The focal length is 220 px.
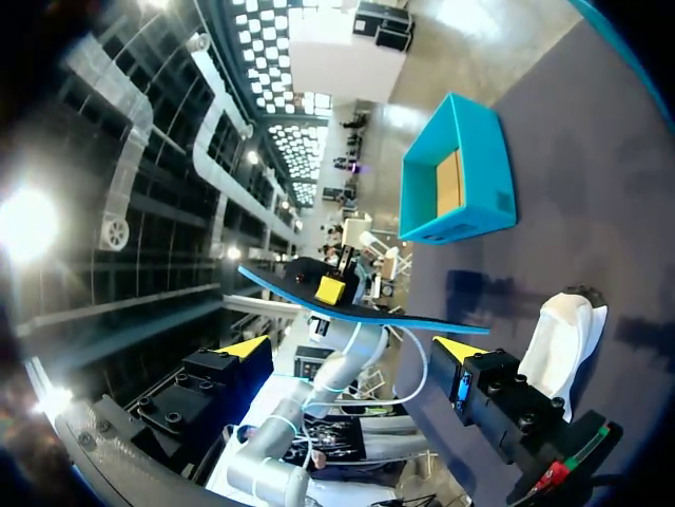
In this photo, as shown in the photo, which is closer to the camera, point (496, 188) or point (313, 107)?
point (496, 188)

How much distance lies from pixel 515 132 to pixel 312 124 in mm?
7996

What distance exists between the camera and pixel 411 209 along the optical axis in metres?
0.705

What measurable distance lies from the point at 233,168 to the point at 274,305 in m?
4.480

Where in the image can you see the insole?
[360, 308]

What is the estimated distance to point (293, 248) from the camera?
772.1cm

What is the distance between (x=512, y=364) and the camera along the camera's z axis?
61 mm

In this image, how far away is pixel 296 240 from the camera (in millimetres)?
7774

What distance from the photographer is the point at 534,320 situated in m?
0.285

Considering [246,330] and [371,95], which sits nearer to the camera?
[371,95]

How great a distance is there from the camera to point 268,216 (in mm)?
7379

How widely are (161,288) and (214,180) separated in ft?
10.357

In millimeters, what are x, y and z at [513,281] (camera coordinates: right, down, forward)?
(321, 43, 358)

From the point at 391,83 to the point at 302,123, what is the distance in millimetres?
3714

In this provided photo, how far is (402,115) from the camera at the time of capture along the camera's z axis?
3.666m

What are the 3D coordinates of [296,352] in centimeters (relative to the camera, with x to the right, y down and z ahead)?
(-134.4, 223.8, 494.5)

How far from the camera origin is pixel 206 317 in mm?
5337

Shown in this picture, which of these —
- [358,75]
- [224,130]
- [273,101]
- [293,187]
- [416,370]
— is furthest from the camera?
[293,187]
